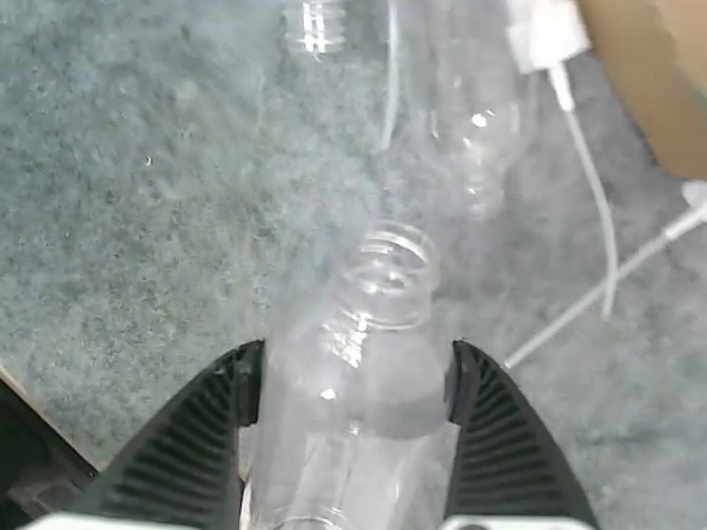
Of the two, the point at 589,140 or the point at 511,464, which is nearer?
the point at 511,464

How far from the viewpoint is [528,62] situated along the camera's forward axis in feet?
0.64

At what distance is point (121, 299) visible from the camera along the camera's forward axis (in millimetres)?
223

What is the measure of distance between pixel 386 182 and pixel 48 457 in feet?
0.64

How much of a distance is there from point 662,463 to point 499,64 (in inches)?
8.00

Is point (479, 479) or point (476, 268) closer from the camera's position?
point (479, 479)

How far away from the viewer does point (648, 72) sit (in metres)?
0.18

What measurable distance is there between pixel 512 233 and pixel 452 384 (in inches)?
4.30

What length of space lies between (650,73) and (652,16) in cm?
2.4

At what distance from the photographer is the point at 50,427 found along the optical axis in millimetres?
240

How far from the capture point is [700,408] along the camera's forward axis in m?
0.25

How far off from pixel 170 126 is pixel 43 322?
0.10 m

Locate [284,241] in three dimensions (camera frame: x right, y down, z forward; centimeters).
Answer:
(-2.8, -1.0, 21.8)

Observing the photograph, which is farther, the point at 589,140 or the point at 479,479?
the point at 589,140

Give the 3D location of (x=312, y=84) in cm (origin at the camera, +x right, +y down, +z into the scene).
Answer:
(-1.5, -6.7, 20.0)

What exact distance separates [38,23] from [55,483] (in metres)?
0.20

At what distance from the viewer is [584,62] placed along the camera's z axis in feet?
0.66

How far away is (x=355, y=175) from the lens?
211mm

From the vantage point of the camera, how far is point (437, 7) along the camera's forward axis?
0.19 meters

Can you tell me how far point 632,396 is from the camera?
0.808 ft

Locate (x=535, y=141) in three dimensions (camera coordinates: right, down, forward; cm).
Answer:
(7.1, -4.8, 21.0)
